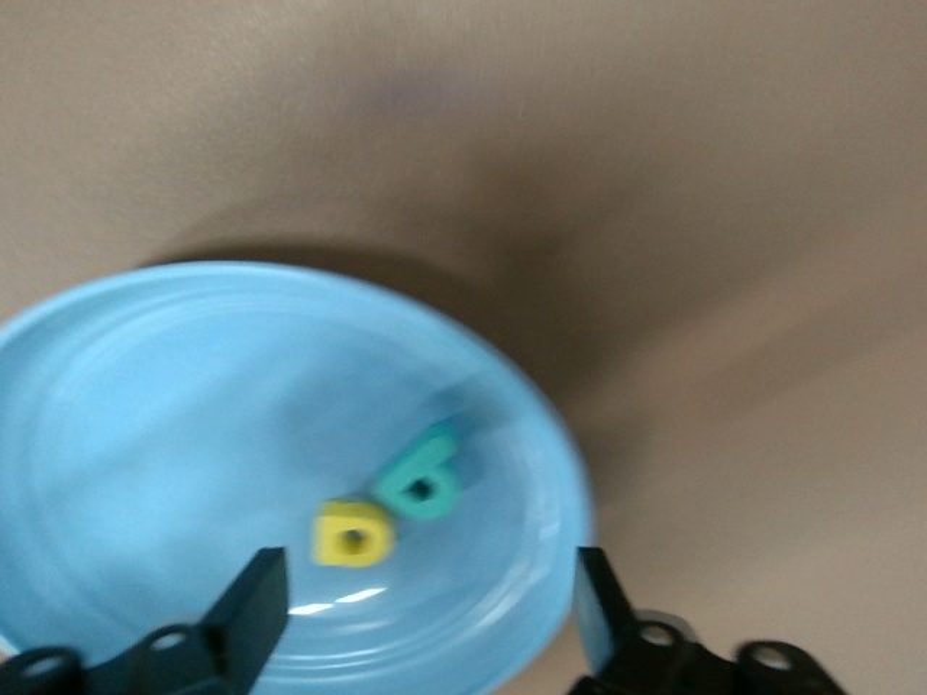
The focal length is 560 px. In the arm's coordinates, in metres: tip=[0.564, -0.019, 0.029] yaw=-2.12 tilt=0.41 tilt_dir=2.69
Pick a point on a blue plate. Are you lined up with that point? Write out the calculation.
Blue plate: at (131, 420)
Going straight down, the gripper lands at: (433, 511)
Error right in the image ≈ -0.094 m
Error up in the image ≈ 0.033 m
Image right, in the arm's axes = (cos(yaw), sin(yaw)) = (cos(-2.12), sin(-2.12)) = (-0.522, -0.853)
Image up, in the arm's axes = (-sin(yaw), cos(yaw)) = (0.853, -0.522)
Move = error right × image right + error up × image up = -0.094 × (-0.522, -0.853) + 0.033 × (0.853, -0.522) = (0.077, 0.063) m
Goal = tip + move = (0.564, -0.019) + (0.077, 0.063) = (0.641, 0.044) m
Length of the move = √(0.077² + 0.063²) = 0.099 m
Lined up (within 0.02 m)? 0.099 ≥ 0.02, so no
